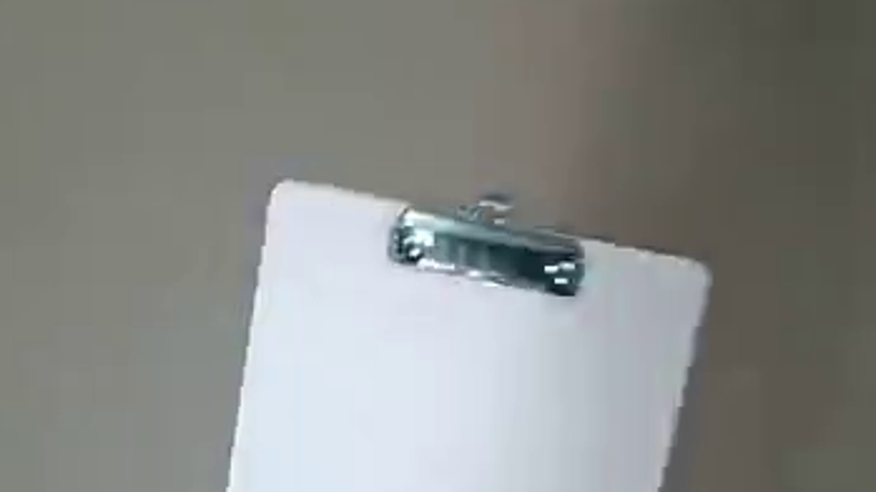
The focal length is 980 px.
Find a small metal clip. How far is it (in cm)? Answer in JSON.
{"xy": [470, 242], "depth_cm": 48.3}
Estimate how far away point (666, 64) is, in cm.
46.8
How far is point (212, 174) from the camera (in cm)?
47.9
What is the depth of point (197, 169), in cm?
47.9
